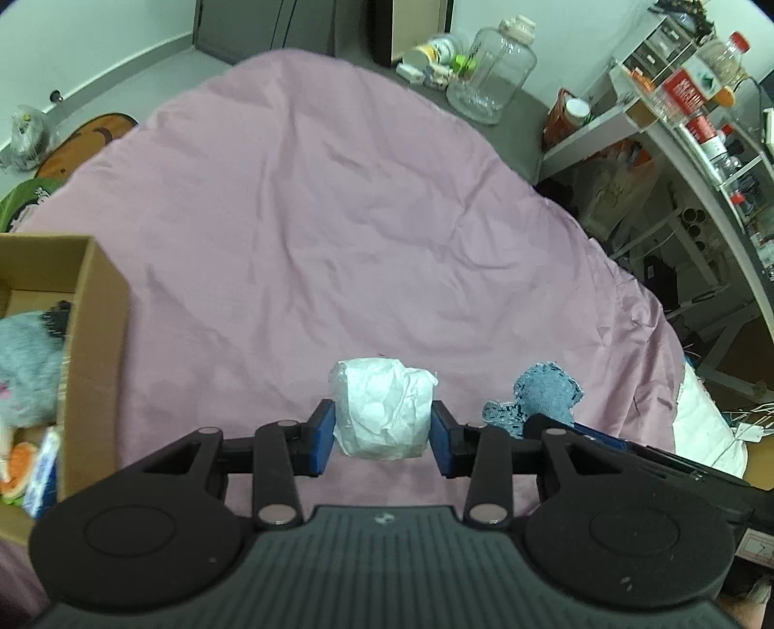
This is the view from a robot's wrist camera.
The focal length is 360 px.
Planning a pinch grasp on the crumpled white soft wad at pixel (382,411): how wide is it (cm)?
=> 3.7 cm
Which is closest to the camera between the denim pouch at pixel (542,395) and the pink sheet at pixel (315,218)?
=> The denim pouch
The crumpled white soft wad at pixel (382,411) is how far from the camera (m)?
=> 0.134 m
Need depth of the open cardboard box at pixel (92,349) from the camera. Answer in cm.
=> 17.5 cm
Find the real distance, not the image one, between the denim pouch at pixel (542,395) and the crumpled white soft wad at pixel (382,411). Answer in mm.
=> 114 mm
